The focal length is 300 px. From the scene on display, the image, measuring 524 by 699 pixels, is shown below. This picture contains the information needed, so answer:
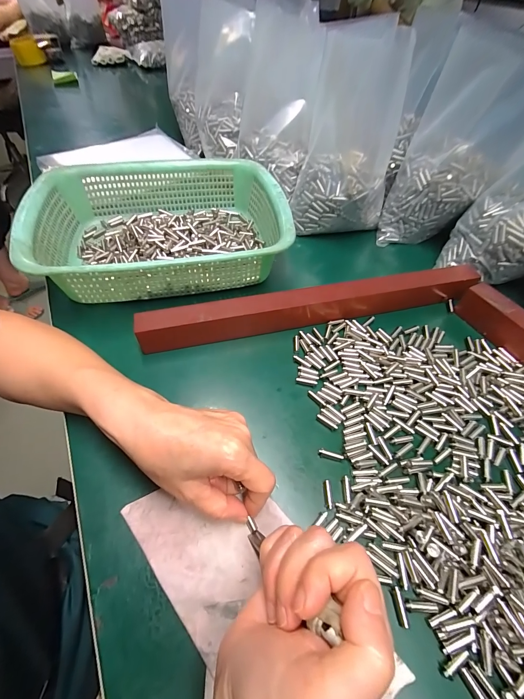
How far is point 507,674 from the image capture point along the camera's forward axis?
0.586 ft

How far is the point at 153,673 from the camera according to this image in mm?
179

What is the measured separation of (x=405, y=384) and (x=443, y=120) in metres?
0.343

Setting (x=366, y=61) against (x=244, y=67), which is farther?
(x=244, y=67)

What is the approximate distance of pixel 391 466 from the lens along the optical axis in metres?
0.254

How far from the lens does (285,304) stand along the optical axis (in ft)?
1.052

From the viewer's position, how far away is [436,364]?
0.317 m

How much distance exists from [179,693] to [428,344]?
0.351 metres

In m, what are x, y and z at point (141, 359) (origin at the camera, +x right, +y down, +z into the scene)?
(-0.128, 0.011, 0.317)

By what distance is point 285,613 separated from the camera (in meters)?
0.144

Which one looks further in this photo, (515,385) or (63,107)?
(63,107)

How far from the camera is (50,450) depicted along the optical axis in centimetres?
80.2

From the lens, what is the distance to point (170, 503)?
23.3 centimetres

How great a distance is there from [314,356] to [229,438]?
0.154 meters

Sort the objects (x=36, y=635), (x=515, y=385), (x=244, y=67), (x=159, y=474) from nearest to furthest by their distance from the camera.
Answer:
(x=159, y=474), (x=36, y=635), (x=515, y=385), (x=244, y=67)

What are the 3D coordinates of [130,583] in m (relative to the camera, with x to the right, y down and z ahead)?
(-0.090, 0.160, 0.205)

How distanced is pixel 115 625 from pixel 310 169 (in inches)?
20.15

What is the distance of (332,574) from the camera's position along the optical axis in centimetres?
13.7

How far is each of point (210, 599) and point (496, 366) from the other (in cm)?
34.2

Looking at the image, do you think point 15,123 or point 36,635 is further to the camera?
point 15,123

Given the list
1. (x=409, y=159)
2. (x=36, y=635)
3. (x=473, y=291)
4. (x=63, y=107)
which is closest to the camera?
(x=36, y=635)

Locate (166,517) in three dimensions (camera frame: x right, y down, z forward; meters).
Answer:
(-0.073, 0.128, 0.227)

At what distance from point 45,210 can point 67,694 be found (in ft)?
1.580
